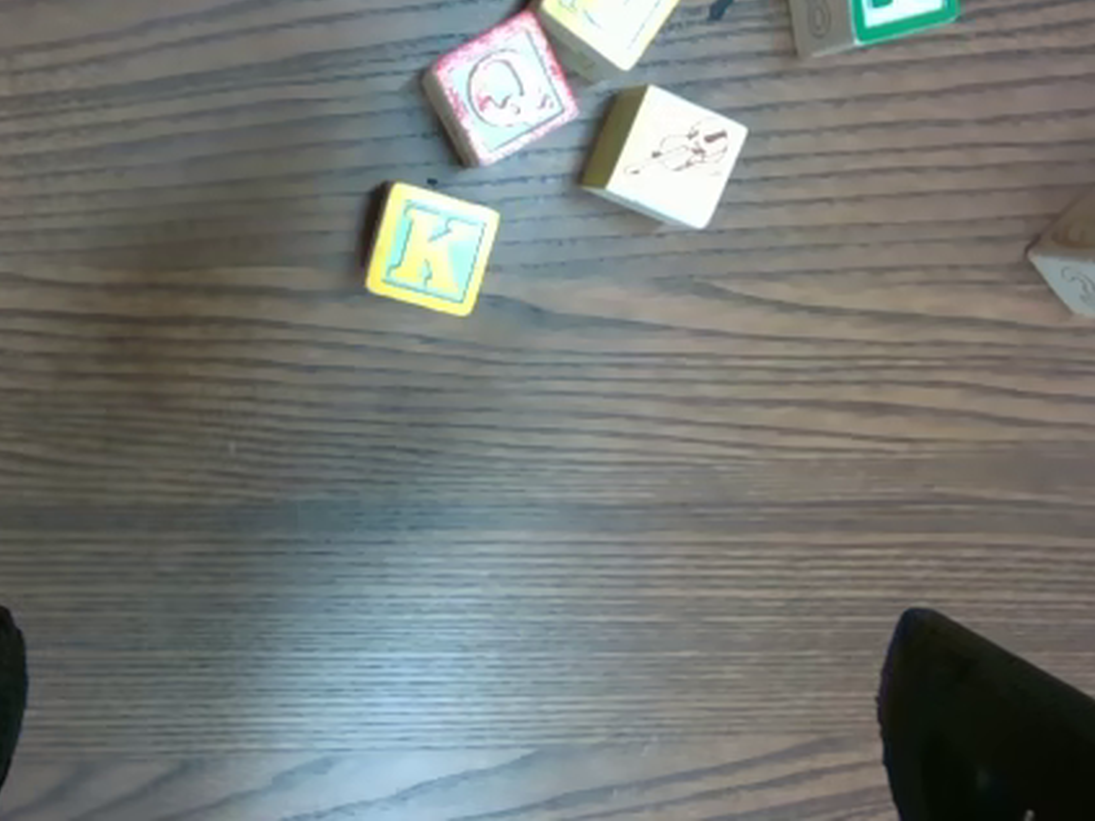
Please say whether the yellow block located at (433, 239) appears left or right of the whitish block located at (671, 146) in the photo.
left

Does the yellow block located at (433, 239) span more than 0.019 m in width? Return a boolean.
true

